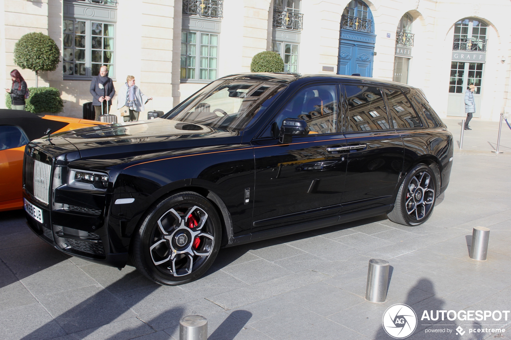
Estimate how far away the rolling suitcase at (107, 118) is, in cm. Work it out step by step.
Edge pixels: (99, 117), (117, 119)
True span: about 32.5 cm
Span in pixels = sqrt((117 - 99)^2 + (119 - 117)^2) = 18 px
Focal length: about 460 px
Distance = focal length * true span / span in pixels = 460 * 32.5 / 18 = 830.6 cm
